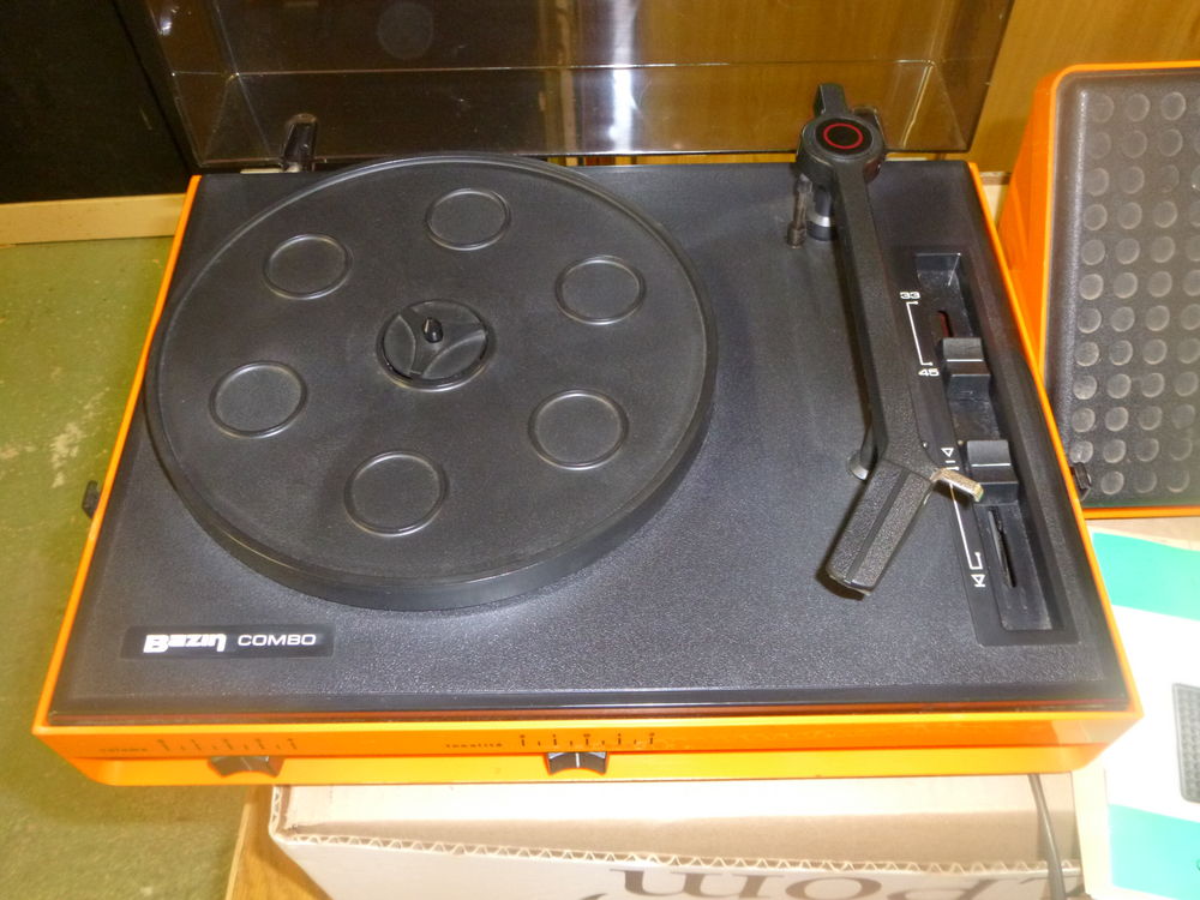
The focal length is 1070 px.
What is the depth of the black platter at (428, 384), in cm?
41.4
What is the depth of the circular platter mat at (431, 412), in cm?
41.4
